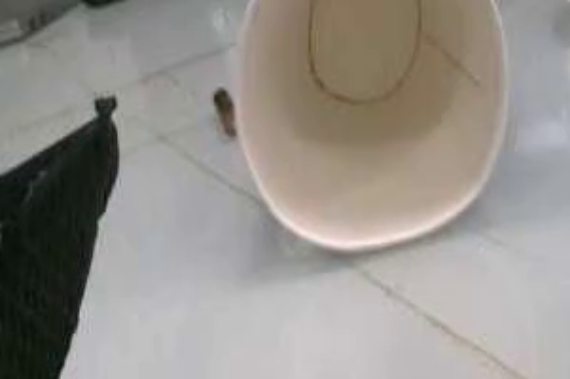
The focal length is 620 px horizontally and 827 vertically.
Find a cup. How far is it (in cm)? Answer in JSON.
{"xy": [372, 93], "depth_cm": 30.3}
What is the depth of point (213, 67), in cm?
44.4
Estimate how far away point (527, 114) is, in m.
0.262
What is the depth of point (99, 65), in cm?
54.7
